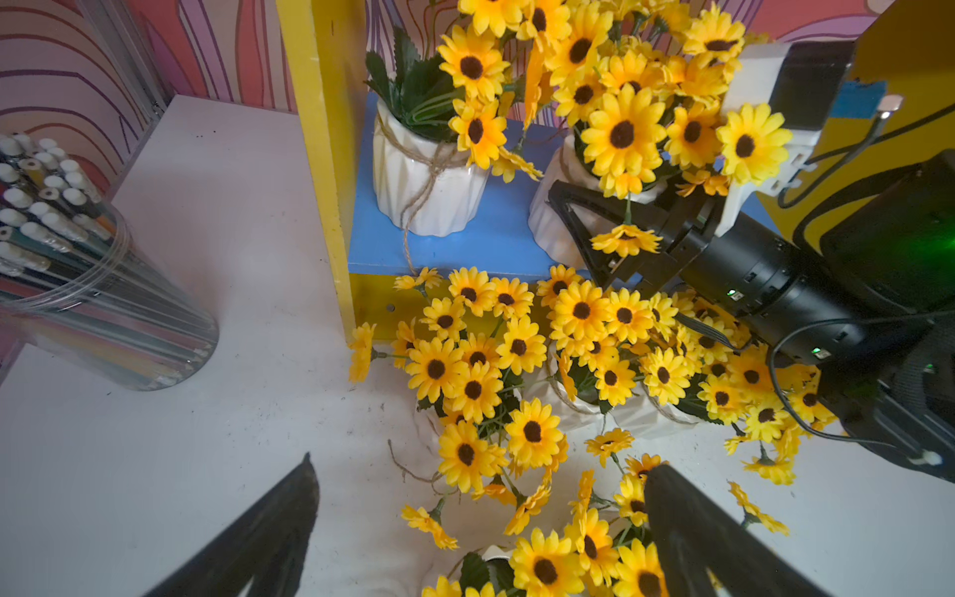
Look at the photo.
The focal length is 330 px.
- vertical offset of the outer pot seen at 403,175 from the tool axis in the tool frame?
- For the arm to point straight at the outer pot seen at 403,175, its up/down shift in gripper coordinates is 53 millimetres up.
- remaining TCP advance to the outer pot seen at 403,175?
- The forward offset of the outer pot seen at 403,175 from the gripper's fingertips along the approach axis is 172 millimetres.
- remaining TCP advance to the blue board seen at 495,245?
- The forward offset of the blue board seen at 495,245 from the gripper's fingertips along the approach axis is 209 millimetres.
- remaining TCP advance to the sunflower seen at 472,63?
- The forward offset of the sunflower seen at 472,63 from the gripper's fingertips along the approach axis is 142 millimetres.
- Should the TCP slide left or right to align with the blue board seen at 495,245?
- To grasp the blue board seen at 495,245, the jaws have to slide right.
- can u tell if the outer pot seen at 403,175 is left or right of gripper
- Aligning the TCP with the outer pot seen at 403,175 requires a shift to the left.
